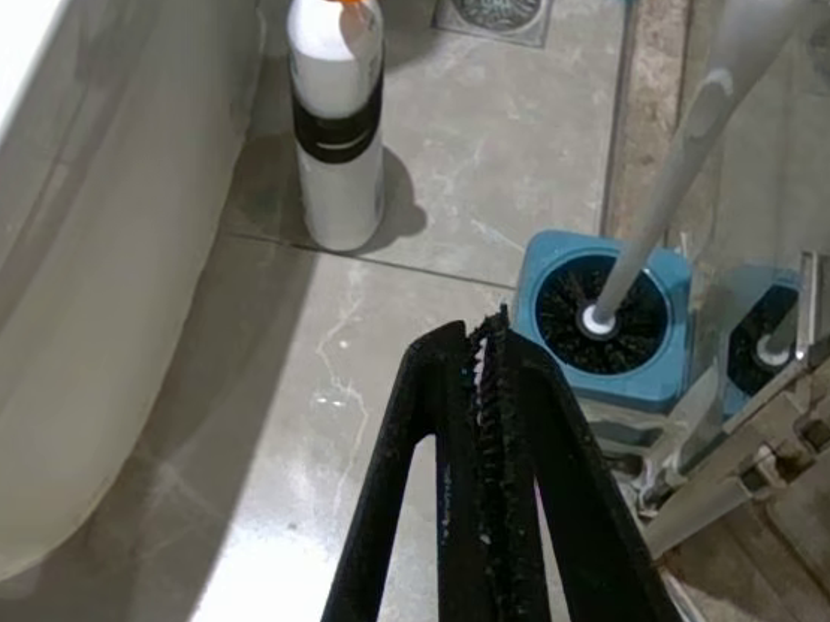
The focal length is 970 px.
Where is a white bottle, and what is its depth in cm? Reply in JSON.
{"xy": [332, 11], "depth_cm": 53.3}
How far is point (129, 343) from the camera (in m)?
0.649
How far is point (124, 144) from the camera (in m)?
0.560
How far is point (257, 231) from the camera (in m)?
0.766
